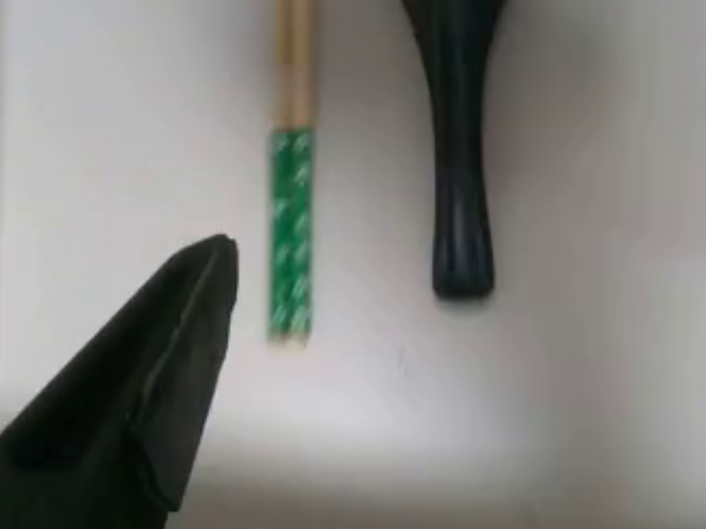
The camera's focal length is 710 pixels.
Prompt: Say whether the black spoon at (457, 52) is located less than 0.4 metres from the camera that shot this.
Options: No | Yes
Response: Yes

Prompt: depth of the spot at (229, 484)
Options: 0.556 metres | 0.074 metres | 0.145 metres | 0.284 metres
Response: 0.284 metres

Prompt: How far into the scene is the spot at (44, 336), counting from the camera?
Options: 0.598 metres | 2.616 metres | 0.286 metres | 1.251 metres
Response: 0.286 metres

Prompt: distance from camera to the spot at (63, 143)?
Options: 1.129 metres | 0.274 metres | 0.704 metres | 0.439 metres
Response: 0.274 metres

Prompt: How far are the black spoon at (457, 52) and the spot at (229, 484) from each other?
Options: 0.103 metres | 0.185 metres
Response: 0.185 metres

